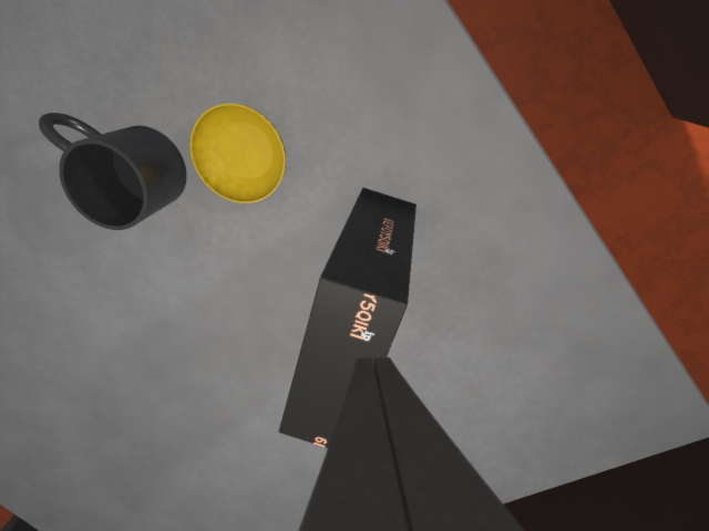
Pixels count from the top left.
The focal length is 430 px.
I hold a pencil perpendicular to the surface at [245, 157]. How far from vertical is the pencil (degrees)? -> Approx. 0°
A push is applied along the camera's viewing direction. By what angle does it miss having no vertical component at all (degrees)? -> Approx. 61°
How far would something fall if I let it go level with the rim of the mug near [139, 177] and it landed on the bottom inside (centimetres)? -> Approx. 6.2 centimetres
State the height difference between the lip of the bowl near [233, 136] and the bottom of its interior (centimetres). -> Approx. 1.9 centimetres
